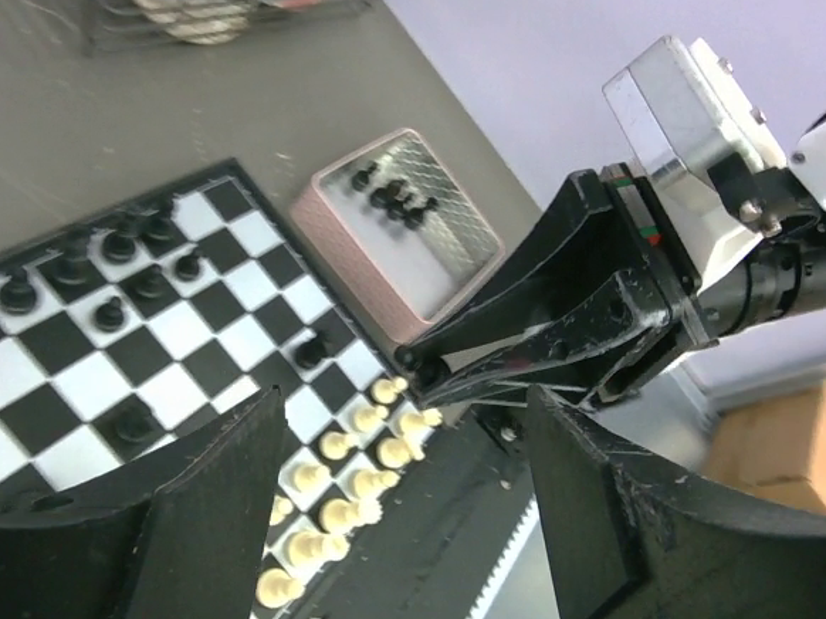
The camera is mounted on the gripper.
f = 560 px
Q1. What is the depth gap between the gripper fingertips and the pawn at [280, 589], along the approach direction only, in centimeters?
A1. 2.3 cm

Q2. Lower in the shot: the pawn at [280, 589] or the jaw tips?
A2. the pawn at [280, 589]

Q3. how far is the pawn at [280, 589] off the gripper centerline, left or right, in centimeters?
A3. left by 8.1 cm

